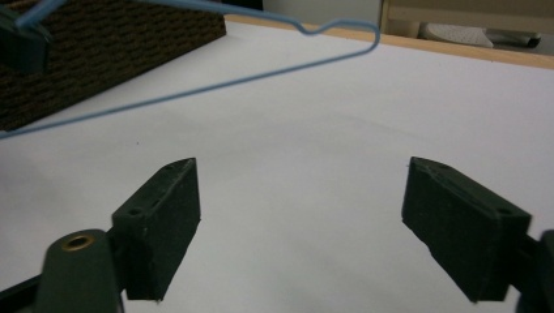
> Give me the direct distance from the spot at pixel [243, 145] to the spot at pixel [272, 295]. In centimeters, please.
14.6
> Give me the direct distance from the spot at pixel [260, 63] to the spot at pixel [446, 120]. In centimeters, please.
25.8
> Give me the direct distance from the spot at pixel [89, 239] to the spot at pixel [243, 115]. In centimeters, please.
26.0
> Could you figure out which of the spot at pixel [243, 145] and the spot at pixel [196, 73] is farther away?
spot at pixel [196, 73]
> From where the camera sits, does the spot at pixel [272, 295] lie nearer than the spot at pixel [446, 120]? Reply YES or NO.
YES
